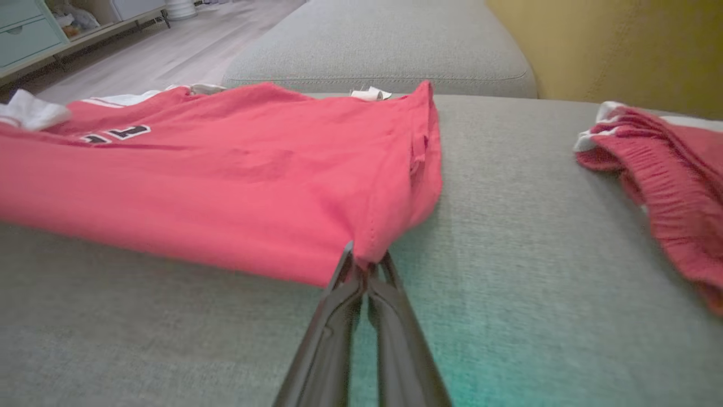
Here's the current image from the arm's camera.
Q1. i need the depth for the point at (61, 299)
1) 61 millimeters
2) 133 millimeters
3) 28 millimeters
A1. 2)

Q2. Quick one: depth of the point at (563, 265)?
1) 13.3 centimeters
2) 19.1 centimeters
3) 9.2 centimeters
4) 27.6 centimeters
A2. 1)

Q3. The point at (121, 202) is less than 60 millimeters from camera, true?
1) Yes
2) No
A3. 2)

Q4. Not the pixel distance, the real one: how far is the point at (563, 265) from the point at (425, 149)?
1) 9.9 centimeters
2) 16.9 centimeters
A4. 1)

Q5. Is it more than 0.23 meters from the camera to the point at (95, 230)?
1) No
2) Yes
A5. 1)

